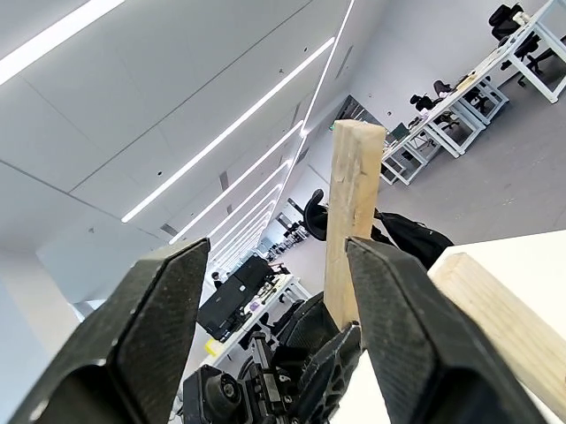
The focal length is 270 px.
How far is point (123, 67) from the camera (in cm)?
199.0
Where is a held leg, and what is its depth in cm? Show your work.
Pixel: (352, 213)
Opposite edges: (333, 320), (361, 122)
Size in pixels = sqrt((361 - 333)^2 + (320 - 122)^2) = 200 px
True size ≈ 9.9 cm
Distance from the camera = focal length * true size / size in pixels = 270 * 9.9 / 200 = 13.4 cm
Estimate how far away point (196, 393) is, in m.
0.17
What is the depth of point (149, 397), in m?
0.06
